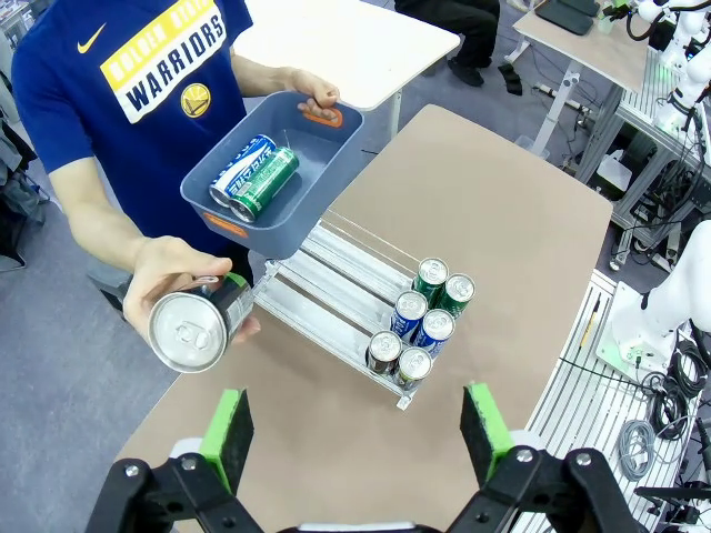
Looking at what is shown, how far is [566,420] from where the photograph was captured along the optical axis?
817 mm

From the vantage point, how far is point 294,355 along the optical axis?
0.736 metres

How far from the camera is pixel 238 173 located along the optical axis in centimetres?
55.0

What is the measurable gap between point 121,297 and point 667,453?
1.894 metres

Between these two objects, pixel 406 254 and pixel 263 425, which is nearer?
pixel 263 425

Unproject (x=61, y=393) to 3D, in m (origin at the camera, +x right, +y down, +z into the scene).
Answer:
(-1.490, 0.545, 1.530)

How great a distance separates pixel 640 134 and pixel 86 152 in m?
2.377

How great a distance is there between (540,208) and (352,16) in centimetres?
91.1

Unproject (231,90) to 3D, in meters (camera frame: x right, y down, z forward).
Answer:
(-0.249, -0.365, 0.670)

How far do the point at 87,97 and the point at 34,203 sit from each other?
6.823 ft

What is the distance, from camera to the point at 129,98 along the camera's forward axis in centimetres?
50.3

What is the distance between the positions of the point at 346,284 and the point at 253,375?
0.834ft

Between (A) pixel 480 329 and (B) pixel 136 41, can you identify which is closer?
(B) pixel 136 41

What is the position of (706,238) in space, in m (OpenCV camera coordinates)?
(0.648, -0.086, 0.554)

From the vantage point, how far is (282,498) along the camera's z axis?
62.2cm

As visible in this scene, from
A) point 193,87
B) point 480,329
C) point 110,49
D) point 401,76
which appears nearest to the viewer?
point 110,49

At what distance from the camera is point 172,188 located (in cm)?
68.1

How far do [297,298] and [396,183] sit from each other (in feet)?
1.172

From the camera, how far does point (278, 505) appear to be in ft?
2.017

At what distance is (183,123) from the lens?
61.0cm

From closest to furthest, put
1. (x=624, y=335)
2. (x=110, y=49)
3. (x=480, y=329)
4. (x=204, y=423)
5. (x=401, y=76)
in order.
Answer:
(x=110, y=49) < (x=204, y=423) < (x=480, y=329) < (x=624, y=335) < (x=401, y=76)

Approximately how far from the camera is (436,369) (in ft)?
2.398

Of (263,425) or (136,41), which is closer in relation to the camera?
(136,41)
